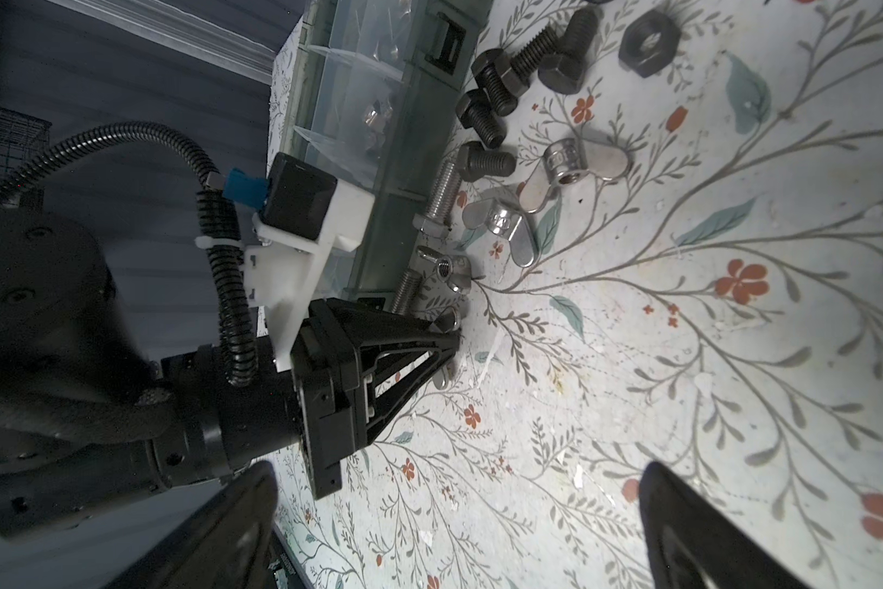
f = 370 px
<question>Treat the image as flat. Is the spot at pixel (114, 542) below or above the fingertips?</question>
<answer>The spot at pixel (114, 542) appears below the fingertips in the image.</answer>
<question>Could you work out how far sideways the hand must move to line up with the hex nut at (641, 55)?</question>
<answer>Approximately 8.4 cm to the right.</answer>
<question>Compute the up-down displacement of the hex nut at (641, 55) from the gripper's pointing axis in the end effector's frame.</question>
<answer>Estimate: 9.5 cm up.</answer>
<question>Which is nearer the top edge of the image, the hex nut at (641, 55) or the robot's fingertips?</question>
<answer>The hex nut at (641, 55) is nearer the top of the image than the robot's fingertips.</answer>
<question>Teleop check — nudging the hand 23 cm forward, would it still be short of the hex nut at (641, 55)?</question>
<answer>no</answer>
